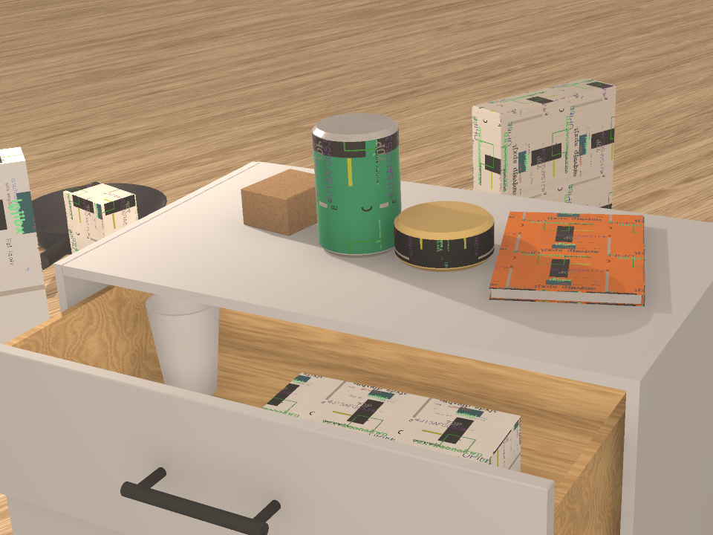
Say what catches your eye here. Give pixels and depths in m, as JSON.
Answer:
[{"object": "cup", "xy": [186, 342], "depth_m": 1.115}]

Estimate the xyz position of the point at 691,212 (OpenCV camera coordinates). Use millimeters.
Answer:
(540, -88, 1995)

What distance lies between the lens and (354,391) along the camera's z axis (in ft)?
3.381

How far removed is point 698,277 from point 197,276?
1.349ft

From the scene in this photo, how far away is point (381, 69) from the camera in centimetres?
299.3

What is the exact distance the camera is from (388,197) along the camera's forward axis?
1051 millimetres

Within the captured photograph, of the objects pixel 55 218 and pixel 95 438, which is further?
pixel 55 218

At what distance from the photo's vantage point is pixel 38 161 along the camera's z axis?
2.418 m

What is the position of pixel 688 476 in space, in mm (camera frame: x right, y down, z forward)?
(273, 172, 1018)

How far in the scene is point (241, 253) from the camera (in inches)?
42.80

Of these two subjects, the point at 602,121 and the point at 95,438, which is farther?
the point at 602,121

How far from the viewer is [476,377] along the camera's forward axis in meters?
1.127

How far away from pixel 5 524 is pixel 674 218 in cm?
72.7

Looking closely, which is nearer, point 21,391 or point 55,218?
point 21,391

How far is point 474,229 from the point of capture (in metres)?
1.021

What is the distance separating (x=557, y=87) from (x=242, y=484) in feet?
2.927

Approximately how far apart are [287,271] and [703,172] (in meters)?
1.325

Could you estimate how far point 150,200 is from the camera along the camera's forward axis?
6.841 feet
